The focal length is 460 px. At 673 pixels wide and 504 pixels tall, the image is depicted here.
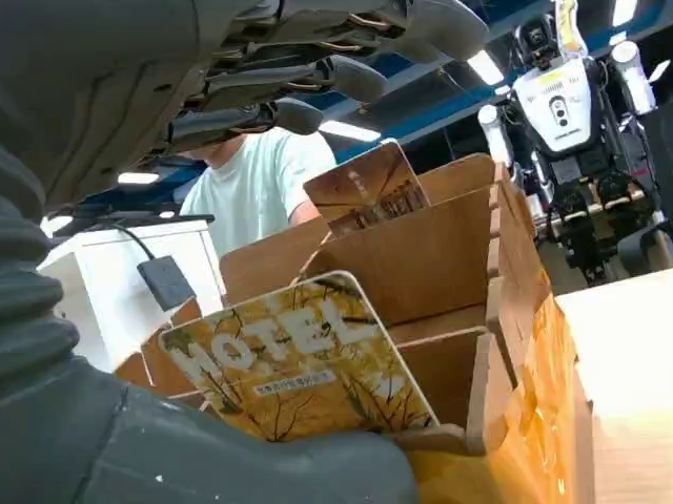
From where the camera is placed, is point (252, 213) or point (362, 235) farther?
point (252, 213)

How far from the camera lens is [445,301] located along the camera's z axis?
9.22 inches

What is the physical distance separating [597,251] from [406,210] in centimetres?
196.2

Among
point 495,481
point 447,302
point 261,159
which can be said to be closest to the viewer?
point 495,481

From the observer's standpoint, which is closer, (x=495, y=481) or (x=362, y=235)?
(x=495, y=481)

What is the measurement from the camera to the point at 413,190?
22.7 centimetres

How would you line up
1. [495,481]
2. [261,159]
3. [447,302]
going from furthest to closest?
[261,159]
[447,302]
[495,481]

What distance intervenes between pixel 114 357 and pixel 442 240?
0.532 metres

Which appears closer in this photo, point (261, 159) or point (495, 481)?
point (495, 481)

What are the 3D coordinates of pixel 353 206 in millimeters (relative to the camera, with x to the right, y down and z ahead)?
(10, -24, 242)

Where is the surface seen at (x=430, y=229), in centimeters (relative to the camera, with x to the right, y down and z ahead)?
(4.8, -1.1, 22.8)

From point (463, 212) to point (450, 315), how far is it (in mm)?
54

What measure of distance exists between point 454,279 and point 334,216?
0.072 metres

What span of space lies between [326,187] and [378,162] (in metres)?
0.032

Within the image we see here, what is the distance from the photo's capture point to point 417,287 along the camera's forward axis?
0.782 ft

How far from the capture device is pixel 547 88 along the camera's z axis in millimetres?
1791

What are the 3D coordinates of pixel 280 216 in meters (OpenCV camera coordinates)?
(-0.114, -0.073, 0.958)

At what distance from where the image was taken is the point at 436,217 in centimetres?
22.5

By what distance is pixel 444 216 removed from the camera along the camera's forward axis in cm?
22.3

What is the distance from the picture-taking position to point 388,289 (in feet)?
0.804

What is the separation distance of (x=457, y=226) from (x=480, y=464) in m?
0.145

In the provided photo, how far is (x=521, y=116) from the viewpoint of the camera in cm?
188.7

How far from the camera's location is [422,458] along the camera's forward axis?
9.8cm
